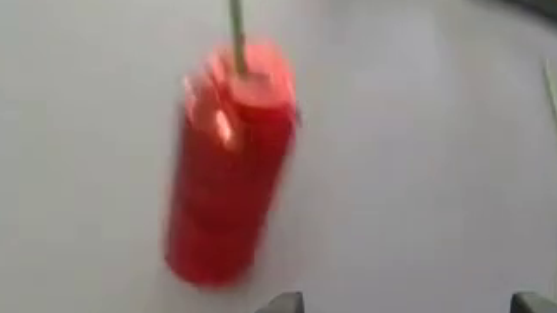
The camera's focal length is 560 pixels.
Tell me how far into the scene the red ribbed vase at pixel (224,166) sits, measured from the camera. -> 24.2 centimetres
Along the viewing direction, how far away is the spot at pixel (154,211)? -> 33.8 centimetres
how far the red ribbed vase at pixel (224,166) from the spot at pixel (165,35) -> 23.3 centimetres
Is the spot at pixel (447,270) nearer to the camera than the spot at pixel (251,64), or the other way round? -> the spot at pixel (251,64)
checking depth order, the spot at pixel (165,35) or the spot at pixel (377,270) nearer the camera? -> the spot at pixel (377,270)
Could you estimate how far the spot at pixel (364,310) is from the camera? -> 32.1 centimetres
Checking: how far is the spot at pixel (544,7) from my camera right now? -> 62.3 centimetres
